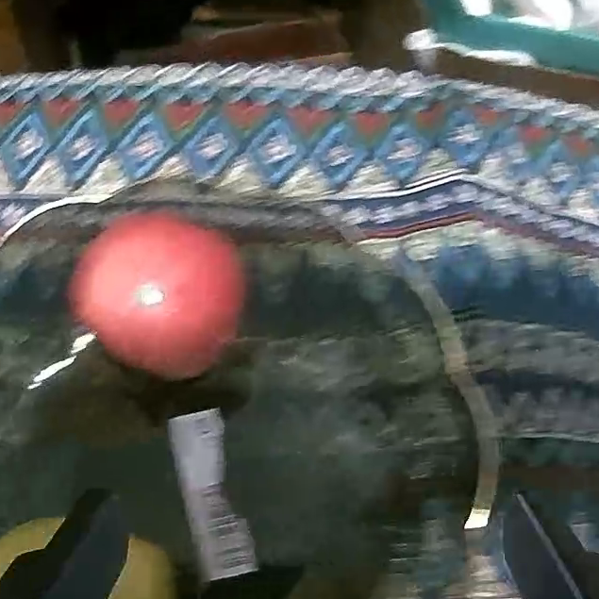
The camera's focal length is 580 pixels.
(1) Give me the depth of the red fruit at (x=156, y=284).
Solution: I'd say 8.2 inches.
(2) Check whether the width of the red fruit at (x=156, y=284) is under 6 inches. Yes or no?
Solution: Yes.
